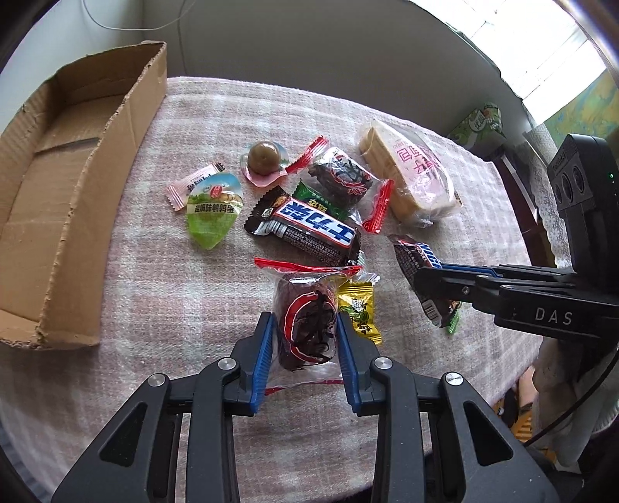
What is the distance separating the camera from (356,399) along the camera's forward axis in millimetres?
65

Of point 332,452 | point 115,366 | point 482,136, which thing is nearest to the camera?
point 115,366

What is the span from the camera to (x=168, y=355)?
117mm

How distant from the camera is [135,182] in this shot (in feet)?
0.470

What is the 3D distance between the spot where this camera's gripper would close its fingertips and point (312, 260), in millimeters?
50

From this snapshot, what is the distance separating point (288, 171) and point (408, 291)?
0.139 meters

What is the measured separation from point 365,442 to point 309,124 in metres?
0.291

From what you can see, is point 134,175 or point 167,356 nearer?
point 167,356

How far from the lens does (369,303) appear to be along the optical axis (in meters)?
0.159

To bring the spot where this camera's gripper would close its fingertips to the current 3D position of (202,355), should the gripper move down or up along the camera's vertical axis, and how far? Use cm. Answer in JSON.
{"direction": "down", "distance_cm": 2.4}

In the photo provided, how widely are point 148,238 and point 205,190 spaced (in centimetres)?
5.1

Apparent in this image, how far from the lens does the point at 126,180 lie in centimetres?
14.1

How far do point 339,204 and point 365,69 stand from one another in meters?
0.632

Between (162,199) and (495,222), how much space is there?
0.441m

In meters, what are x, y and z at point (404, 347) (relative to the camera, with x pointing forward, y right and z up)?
(0.169, 0.079, -0.072)

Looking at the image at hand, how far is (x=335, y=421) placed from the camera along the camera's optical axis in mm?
134

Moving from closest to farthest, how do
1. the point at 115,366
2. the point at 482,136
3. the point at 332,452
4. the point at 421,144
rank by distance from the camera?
1. the point at 115,366
2. the point at 332,452
3. the point at 421,144
4. the point at 482,136

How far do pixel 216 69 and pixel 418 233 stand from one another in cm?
65.6

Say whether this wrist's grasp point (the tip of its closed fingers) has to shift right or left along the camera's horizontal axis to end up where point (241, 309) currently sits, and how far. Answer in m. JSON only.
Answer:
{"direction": "left", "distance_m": 0.039}

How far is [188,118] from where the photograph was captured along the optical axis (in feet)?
0.577

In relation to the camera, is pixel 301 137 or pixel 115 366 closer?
pixel 115 366

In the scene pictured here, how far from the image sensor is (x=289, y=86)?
574 mm

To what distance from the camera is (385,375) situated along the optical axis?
0.069 m

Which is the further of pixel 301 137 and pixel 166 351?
pixel 301 137

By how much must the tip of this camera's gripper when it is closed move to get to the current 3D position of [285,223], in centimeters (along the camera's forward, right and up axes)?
(2.3, -1.2, 5.7)

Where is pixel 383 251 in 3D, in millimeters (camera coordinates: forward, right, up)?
(194, 66, 4)

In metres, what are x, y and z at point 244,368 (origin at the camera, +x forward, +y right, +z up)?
(0.075, -0.021, -0.039)
